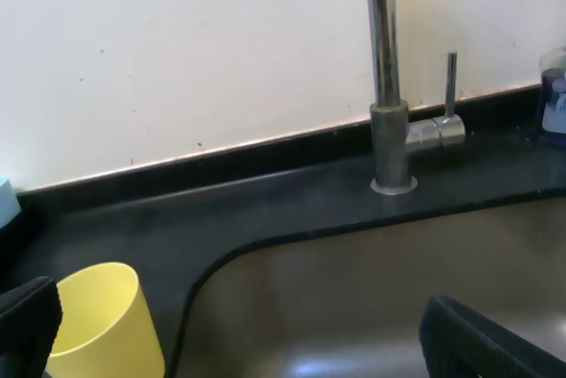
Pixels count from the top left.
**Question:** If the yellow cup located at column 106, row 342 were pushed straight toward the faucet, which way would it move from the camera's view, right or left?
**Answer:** right

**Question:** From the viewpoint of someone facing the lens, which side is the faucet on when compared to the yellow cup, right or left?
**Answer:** left

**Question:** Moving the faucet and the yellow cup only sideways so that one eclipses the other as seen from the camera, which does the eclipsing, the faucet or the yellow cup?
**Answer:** the yellow cup

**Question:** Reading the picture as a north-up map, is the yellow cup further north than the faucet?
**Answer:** no

